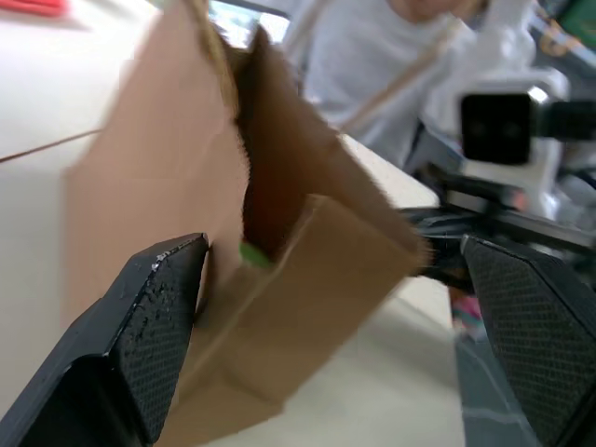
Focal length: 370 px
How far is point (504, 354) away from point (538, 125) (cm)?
Looks like 14.5 cm.
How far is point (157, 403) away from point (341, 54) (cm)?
Looks like 95.0 cm.
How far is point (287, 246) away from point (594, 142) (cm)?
Looks like 17.6 cm.
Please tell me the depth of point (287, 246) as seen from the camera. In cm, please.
8.3 cm or so.
